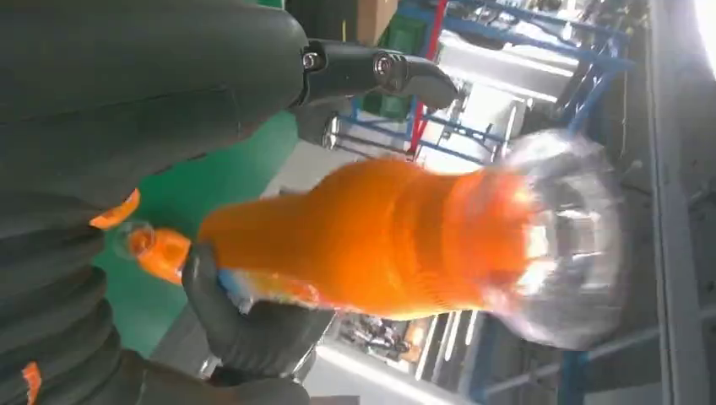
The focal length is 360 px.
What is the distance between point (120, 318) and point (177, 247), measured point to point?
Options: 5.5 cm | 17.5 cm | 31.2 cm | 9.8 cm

17.5 cm

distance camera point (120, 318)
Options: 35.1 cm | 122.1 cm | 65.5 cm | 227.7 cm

65.5 cm

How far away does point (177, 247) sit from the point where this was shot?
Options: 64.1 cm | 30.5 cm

64.1 cm

